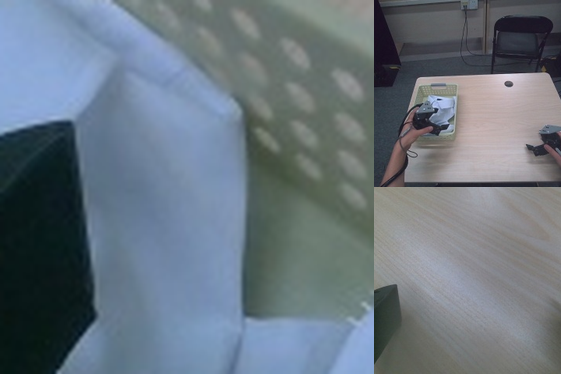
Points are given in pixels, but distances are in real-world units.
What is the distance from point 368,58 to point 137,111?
6.3 centimetres

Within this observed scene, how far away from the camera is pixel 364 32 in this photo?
6.43 inches

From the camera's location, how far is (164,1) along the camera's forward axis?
0.695ft

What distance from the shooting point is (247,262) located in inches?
9.11

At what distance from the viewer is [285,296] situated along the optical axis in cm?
22.4

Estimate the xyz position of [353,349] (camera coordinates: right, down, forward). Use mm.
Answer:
(37, 36, 184)

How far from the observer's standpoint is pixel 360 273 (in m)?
0.222

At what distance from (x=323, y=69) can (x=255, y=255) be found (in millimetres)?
71

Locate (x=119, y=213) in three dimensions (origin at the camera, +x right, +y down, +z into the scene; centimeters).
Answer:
(-1.4, 0.6, 19.3)

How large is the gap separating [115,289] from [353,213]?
0.068 metres

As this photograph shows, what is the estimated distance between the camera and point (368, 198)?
0.206m

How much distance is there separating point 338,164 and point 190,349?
5.6 centimetres

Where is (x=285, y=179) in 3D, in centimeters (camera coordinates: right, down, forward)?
(2.8, -0.2, 23.6)

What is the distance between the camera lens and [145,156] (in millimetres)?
199

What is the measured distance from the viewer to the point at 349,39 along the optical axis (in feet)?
0.536

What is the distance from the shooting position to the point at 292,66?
0.613 ft
